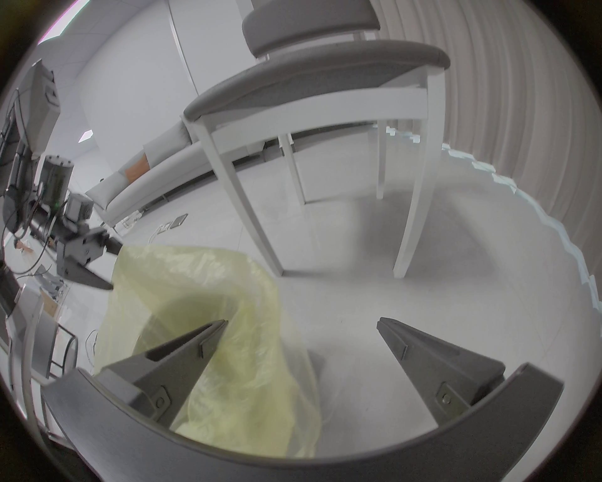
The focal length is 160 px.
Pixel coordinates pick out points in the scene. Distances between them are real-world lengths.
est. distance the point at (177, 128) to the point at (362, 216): 224.9 centimeters
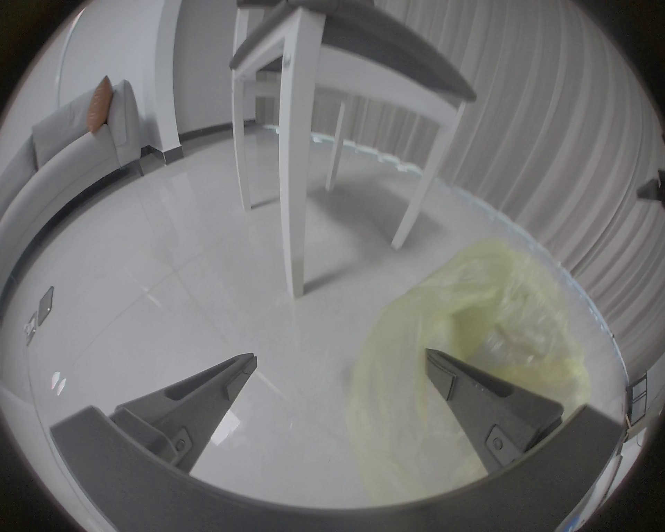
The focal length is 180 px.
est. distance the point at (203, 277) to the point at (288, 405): 32.8 centimeters
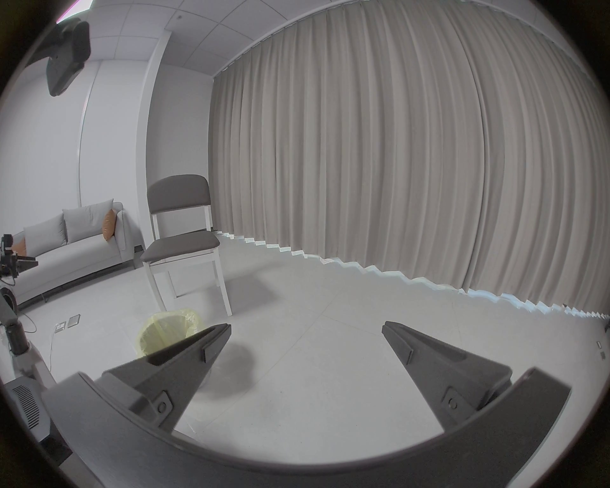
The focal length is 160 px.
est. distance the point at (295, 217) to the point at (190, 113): 258.8 centimeters
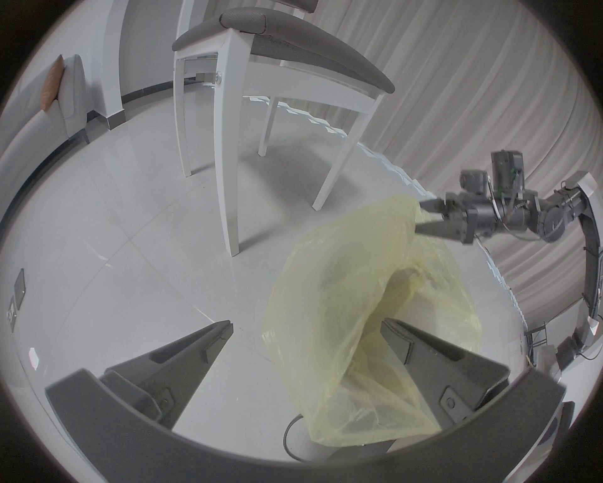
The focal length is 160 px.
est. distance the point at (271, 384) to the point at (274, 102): 86.4 centimeters
